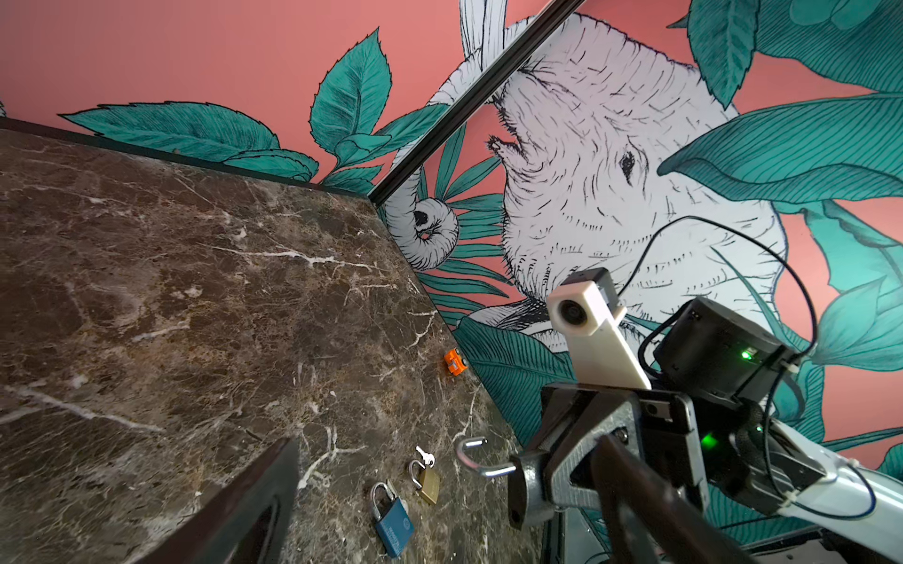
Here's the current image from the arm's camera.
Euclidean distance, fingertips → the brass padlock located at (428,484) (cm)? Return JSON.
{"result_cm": 36.8}

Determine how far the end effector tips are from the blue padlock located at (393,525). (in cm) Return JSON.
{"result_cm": 30.7}

